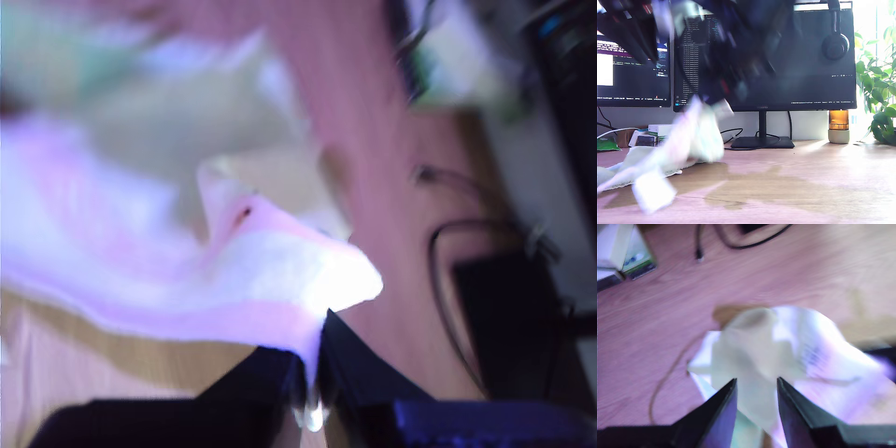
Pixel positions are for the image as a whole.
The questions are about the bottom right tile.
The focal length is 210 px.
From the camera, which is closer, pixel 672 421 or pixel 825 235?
pixel 672 421

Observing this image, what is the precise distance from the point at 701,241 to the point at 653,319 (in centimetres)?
16.0

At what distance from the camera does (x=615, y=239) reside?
12.34 inches

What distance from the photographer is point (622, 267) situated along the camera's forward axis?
0.33m

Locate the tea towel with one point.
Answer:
[779, 350]

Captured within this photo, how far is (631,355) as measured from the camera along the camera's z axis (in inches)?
13.32

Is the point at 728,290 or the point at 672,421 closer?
the point at 672,421

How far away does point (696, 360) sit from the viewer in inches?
13.08

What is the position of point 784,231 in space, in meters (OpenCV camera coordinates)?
(0.061, -0.187, 0.372)

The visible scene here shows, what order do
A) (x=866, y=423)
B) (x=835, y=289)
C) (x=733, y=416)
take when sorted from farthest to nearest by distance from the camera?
(x=835, y=289)
(x=866, y=423)
(x=733, y=416)

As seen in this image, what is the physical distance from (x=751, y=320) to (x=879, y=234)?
0.27m

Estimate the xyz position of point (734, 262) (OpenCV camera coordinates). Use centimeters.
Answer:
(-2.5, -13.1, 36.5)

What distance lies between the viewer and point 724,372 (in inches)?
12.82

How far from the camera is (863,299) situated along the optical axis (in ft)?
1.11

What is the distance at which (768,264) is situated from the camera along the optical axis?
0.36m

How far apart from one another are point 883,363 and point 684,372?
0.26 m

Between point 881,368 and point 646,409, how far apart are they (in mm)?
312

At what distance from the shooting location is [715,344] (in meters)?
0.34
